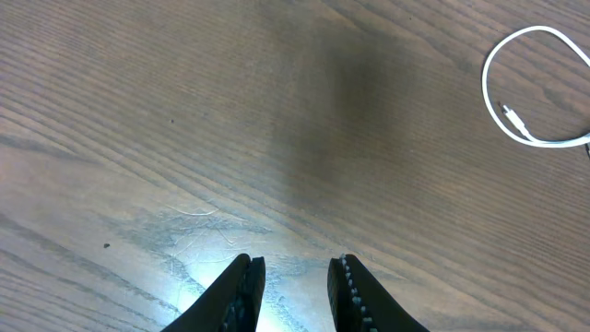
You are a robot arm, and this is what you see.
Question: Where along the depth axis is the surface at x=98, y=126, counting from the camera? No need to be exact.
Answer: about 0.23 metres

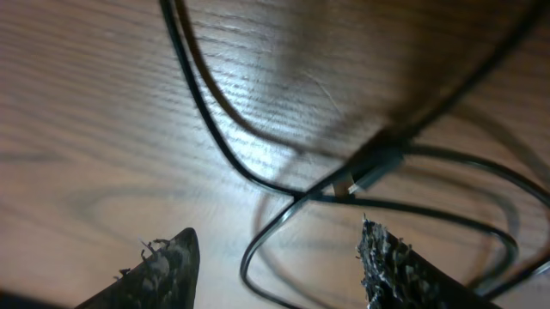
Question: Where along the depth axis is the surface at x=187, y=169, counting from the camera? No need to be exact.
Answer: about 0.15 metres

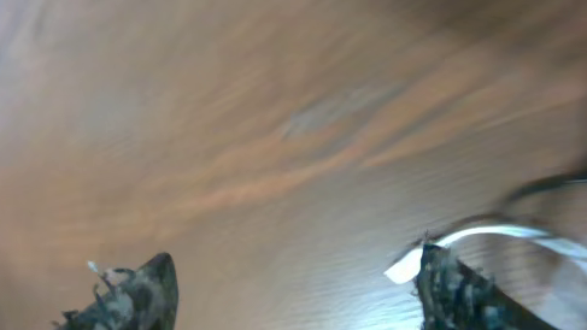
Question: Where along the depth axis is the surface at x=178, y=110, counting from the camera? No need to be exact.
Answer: about 0.32 metres

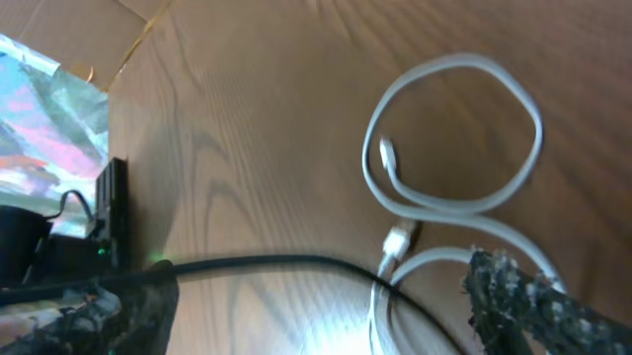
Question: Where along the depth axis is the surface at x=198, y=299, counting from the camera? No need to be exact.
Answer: about 0.31 metres

